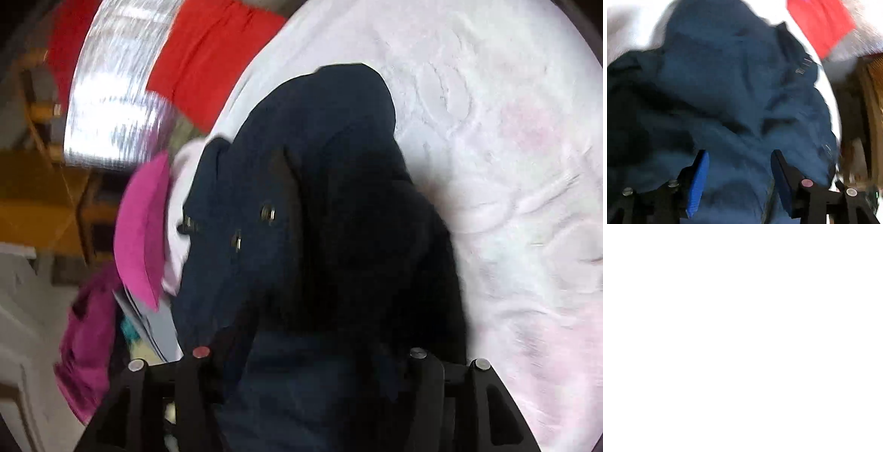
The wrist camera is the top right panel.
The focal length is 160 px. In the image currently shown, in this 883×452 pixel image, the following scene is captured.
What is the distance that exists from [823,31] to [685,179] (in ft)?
2.622

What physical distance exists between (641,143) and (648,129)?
14mm

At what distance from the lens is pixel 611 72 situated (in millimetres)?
96

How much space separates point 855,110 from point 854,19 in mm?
655

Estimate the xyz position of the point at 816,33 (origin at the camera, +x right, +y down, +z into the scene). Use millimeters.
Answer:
(332, -363, 608)

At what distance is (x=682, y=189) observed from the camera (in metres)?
0.069

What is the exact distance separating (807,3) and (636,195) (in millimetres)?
769

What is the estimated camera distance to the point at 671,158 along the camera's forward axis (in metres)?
0.123

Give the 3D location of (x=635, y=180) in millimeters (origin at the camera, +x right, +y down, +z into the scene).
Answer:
(-89, 57, 97)

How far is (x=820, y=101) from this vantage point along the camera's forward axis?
15.17 inches

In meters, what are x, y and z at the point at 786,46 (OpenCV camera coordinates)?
(0.086, -0.135, 0.296)

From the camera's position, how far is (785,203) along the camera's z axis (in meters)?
0.073

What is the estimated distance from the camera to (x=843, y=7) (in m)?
0.570

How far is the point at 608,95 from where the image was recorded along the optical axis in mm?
93

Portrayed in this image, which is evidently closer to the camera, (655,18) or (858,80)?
(655,18)

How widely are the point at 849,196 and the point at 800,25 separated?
2.205 ft

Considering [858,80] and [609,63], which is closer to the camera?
[609,63]

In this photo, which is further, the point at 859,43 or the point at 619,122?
the point at 859,43

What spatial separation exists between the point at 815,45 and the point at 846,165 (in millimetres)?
730

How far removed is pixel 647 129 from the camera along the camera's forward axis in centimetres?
11.5

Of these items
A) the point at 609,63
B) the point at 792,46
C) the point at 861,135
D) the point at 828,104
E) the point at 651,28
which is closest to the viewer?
the point at 609,63

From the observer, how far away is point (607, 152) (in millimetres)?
85

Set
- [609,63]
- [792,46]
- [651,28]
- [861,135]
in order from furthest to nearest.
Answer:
[861,135]
[792,46]
[651,28]
[609,63]
